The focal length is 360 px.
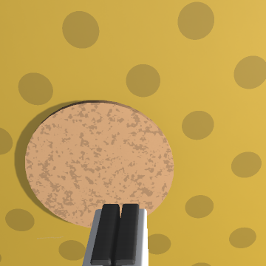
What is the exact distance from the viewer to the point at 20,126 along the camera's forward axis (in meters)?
0.220

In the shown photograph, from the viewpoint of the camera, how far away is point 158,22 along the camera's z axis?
0.626ft

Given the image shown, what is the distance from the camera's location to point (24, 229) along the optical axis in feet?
0.836

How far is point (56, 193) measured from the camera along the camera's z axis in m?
0.236

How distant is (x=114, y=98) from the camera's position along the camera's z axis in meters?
0.210

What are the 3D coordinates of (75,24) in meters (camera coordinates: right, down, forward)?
(-0.030, -0.057, 0.193)

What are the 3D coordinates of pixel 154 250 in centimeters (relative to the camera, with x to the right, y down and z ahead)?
(1.6, 8.5, 26.2)

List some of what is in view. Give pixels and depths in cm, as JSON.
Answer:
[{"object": "coaster", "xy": [98, 160], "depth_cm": 22.4}]

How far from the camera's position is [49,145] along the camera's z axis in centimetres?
22.1

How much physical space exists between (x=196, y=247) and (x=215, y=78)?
126 millimetres

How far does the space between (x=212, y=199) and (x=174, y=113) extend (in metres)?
0.068

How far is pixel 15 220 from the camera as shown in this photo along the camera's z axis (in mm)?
251

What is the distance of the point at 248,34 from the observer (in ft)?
0.630

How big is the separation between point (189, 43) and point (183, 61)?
10 mm
